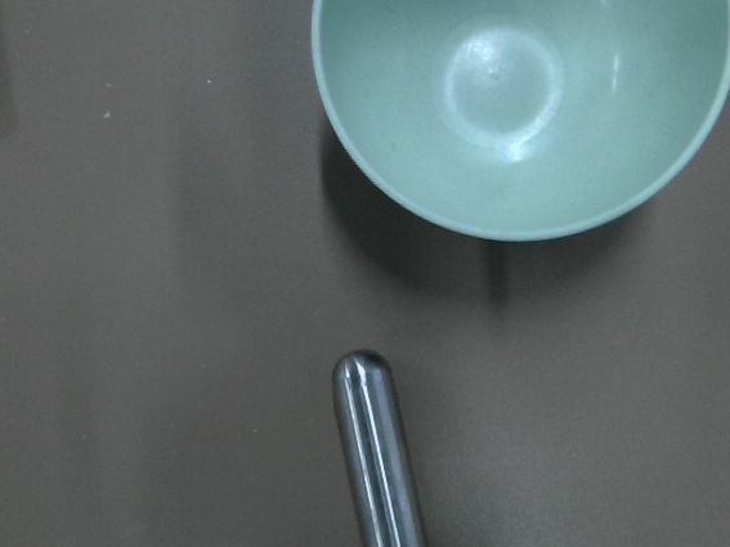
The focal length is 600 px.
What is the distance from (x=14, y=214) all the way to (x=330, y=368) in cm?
15.4

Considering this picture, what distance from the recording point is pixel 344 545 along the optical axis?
0.829ft

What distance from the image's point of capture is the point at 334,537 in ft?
0.830

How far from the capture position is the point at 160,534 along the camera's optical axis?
259 mm

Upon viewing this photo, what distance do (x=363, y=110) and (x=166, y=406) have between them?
0.150m

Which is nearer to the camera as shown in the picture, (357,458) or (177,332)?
(357,458)

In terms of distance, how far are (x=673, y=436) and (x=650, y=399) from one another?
18 mm

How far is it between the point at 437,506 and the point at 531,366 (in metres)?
0.071

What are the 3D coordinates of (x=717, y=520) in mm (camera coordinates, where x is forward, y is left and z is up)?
(240, -144, -101)

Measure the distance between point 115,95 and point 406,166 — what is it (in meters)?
0.133

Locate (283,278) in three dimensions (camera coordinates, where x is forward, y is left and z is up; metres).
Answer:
(0.253, 0.034, -0.002)

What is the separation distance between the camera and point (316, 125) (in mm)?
251

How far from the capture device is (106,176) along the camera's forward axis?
0.258 meters

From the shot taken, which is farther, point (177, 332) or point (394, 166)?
point (177, 332)

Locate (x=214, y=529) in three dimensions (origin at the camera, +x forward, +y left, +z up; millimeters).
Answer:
(257, 65, -111)

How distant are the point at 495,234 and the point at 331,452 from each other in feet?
0.399

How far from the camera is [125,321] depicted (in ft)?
0.849

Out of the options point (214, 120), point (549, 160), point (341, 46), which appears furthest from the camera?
point (214, 120)

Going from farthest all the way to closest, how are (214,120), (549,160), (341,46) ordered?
1. (214,120)
2. (549,160)
3. (341,46)

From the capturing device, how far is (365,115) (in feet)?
0.709

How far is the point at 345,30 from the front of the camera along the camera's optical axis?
0.207 meters

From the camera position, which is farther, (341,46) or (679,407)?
(679,407)

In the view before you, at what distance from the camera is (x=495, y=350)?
0.808 feet
